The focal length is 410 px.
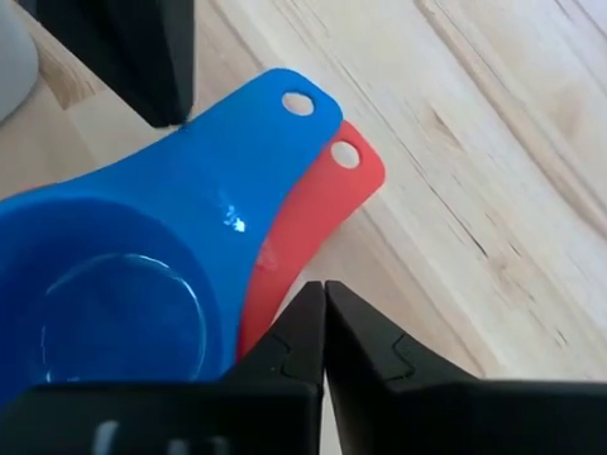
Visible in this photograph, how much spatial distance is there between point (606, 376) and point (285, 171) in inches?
6.25

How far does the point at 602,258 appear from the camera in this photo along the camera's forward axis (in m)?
0.180

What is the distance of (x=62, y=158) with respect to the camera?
0.158 meters

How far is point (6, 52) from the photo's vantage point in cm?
13.7

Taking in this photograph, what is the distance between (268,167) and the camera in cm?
11.1

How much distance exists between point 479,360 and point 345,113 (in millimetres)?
114

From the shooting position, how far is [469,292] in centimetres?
17.0

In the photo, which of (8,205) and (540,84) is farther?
(540,84)

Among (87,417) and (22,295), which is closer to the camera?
(87,417)

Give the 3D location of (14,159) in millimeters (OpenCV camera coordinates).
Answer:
(-113, -27, 156)

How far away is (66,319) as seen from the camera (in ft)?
0.422

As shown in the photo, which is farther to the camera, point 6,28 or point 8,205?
point 6,28

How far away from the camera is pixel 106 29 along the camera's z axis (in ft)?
0.280

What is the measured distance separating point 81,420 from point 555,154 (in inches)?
8.09

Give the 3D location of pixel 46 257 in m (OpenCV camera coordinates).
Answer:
(-0.077, 0.009, 0.119)

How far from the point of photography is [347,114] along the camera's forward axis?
17.7 centimetres

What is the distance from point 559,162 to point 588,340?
7.6 centimetres

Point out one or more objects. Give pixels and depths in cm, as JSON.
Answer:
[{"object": "red cup", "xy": [310, 221], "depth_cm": 11.4}, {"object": "blue cup", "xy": [65, 310], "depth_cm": 12.9}]
